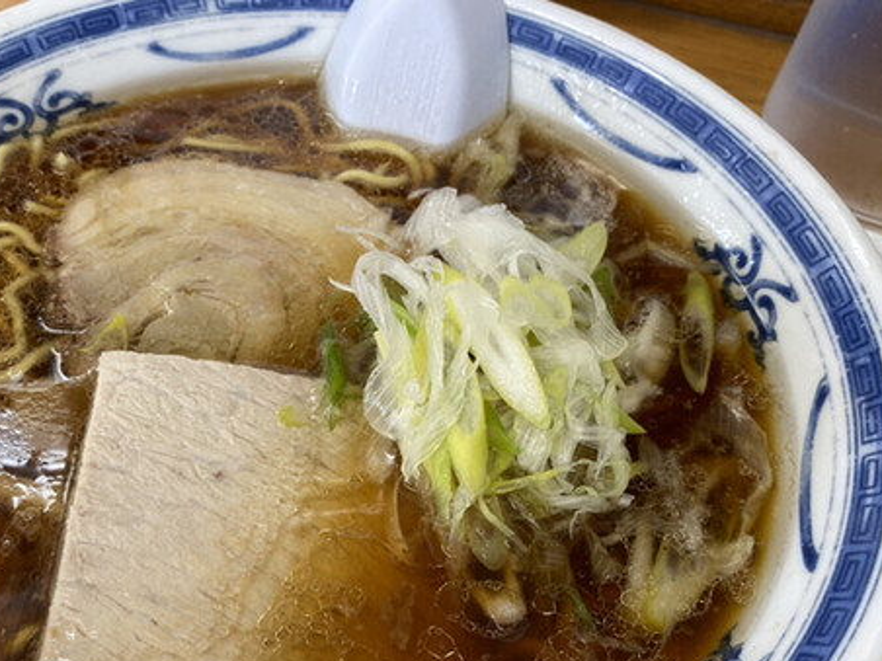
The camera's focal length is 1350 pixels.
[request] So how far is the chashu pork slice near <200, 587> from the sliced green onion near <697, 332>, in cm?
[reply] About 10 cm
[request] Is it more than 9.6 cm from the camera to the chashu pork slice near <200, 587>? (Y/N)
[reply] Y
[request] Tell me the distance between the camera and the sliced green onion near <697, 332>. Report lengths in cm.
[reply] About 24 cm
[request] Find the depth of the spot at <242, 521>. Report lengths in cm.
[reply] About 21 cm
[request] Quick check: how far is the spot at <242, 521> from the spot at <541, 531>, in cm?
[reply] About 5 cm
